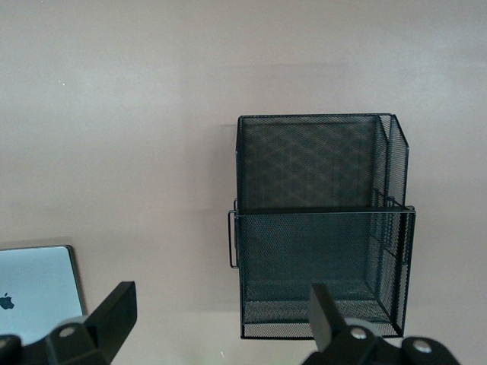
| gripper advance to level with the basket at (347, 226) | 38.9 cm. |
| the basket side-to-side offset from the fingertips | Right 20.9 cm. |
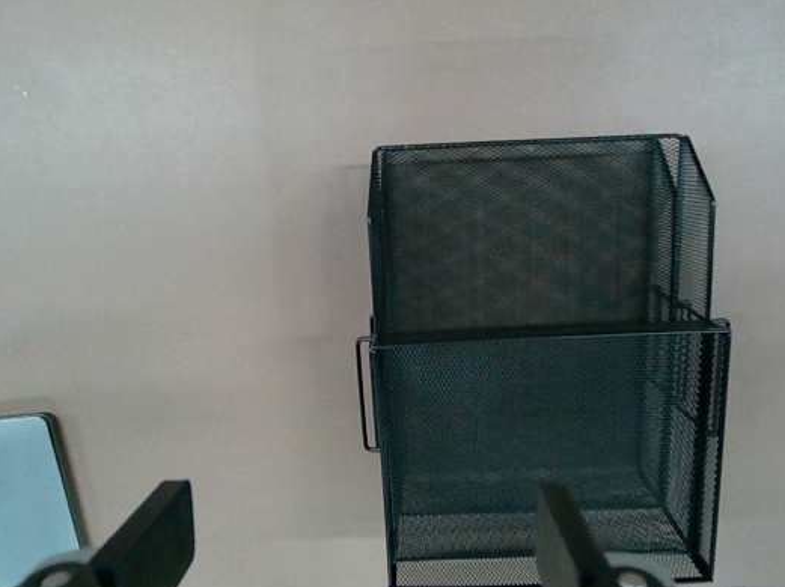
| gripper advance to level with the basket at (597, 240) | 37.7 cm. |
| the basket side-to-side offset from the fingertips | Right 18.7 cm. |
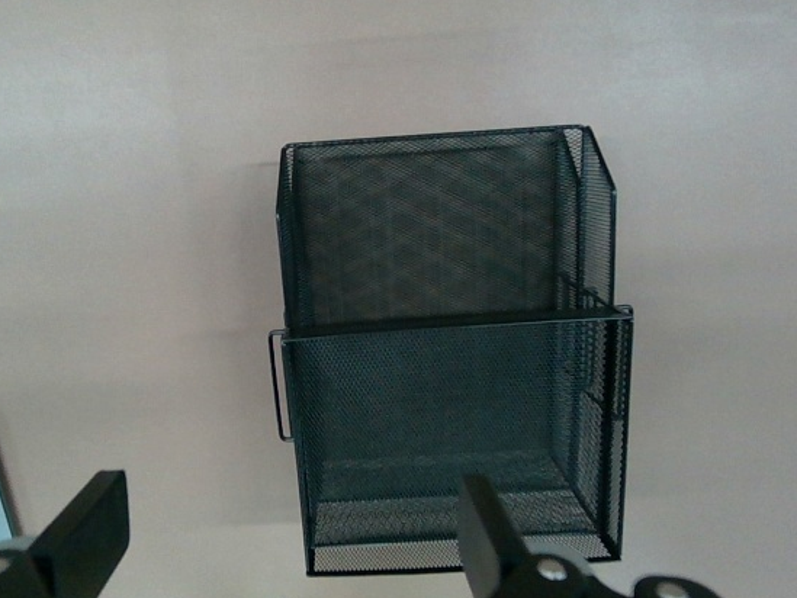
| gripper advance to level with the basket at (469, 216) | 37.1 cm. |
| the basket side-to-side offset from the fingertips | Right 13.9 cm. |
